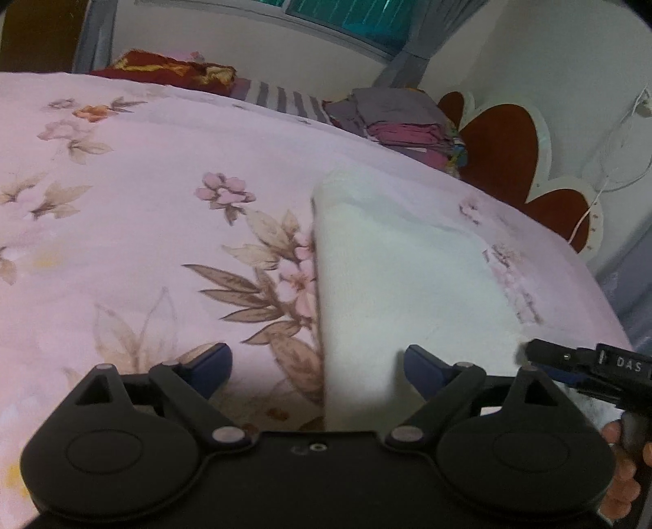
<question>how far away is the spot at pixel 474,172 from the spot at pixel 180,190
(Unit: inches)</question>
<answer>58.8 in</answer>
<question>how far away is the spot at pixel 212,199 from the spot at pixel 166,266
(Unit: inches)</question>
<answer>3.0 in</answer>
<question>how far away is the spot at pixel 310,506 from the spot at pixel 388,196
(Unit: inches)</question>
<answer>13.6 in</answer>
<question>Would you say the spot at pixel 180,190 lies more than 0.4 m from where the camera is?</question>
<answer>No</answer>
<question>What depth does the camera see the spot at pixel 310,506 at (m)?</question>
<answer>0.041 m</answer>
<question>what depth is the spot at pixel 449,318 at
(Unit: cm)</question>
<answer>19.4 cm</answer>
